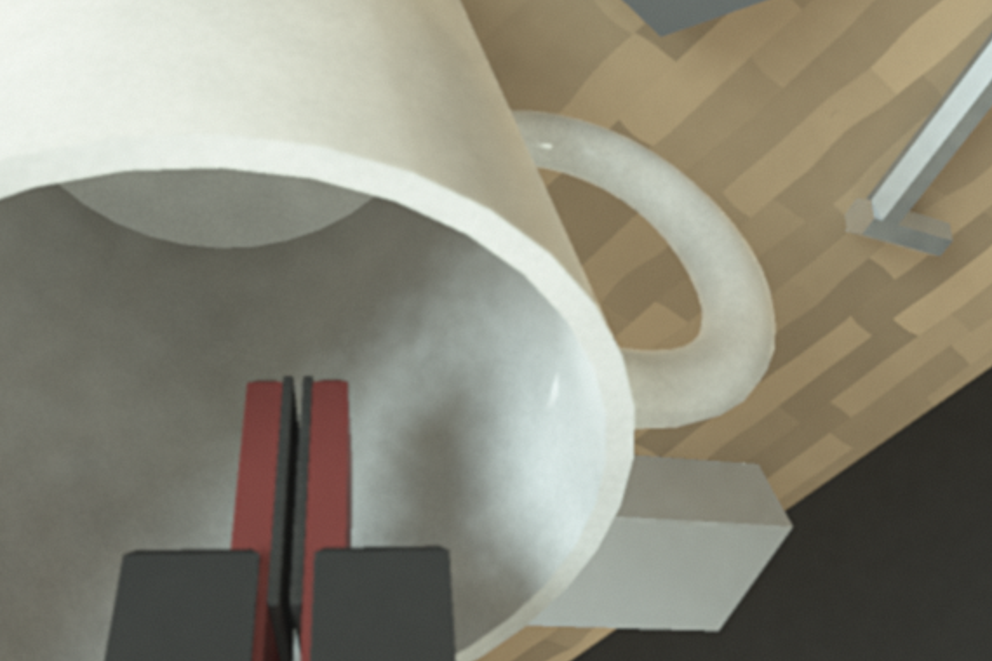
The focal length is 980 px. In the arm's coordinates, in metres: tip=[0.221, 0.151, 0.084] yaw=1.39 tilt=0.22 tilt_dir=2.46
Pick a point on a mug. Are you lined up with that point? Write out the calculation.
Mug: pixel (166, 293)
Spot straight below the gripper: (282, 113)
Gap right in the picture ≈ -0.025 m
Gap up in the picture ≈ -0.029 m
Picture right, in the arm's axes = (cos(yaw), sin(yaw)) = (cos(1.39), sin(1.39)) = (0.180, 0.984)
Picture up, in the arm's axes = (-sin(yaw), cos(yaw)) = (-0.984, 0.180)
Move = gap right · picture right + gap up · picture up = -0.025 · (0.180, 0.984) + (-0.029) · (-0.984, 0.180) = (0.024, -0.030) m
Target = tip + move = (0.221, 0.151) + (0.024, -0.030) = (0.245, 0.121) m
Length of the move = √(0.024² + (-0.030)²) = 0.038 m
Lined up (within 0.02 m)? 0.038 ≥ 0.02, so no
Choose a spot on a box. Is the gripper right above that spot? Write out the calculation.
Box: pixel (676, 548)
Spot straight below the gripper: (282, 113)
Gap right in the picture ≈ 0.096 m
Gap up in the picture ≈ -0.128 m
Picture right, in the arm's axes = (cos(yaw), sin(yaw)) = (cos(1.39), sin(1.39)) = (0.180, 0.984)
Picture up, in the arm's axes = (-sin(yaw), cos(yaw)) = (-0.984, 0.180)
Move = gap right · picture right + gap up · picture up = 0.096 · (0.180, 0.984) + (-0.128) · (-0.984, 0.180) = (0.143, 0.071) m
Target = tip + move = (0.221, 0.151) + (0.143, 0.071) = (0.364, 0.222) m
Length of the move = √(0.143² + 0.071²) = 0.160 m
Lined up (within 0.02 m)? 0.160 ≥ 0.02, so no
